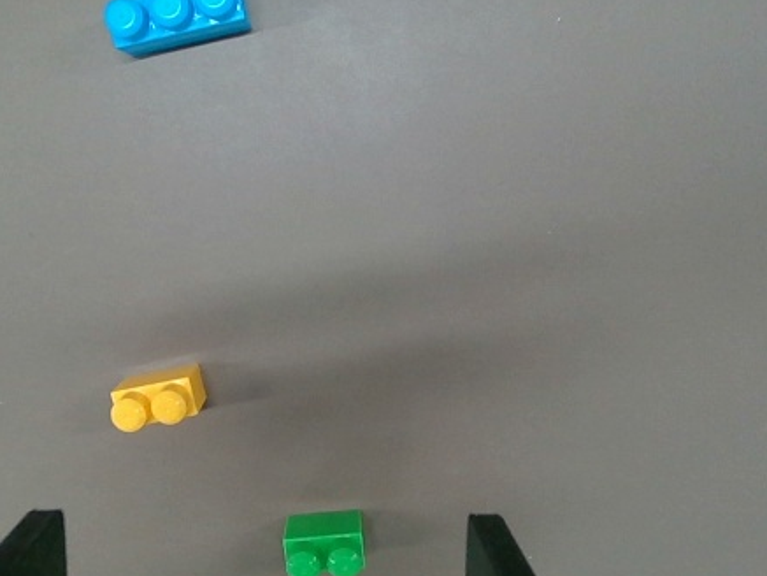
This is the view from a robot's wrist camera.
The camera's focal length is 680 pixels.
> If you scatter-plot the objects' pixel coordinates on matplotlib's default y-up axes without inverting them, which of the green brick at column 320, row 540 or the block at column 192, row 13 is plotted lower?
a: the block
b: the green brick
a
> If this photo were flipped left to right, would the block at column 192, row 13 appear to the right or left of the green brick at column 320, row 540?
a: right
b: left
a
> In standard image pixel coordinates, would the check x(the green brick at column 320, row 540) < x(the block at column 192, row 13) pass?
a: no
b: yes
a
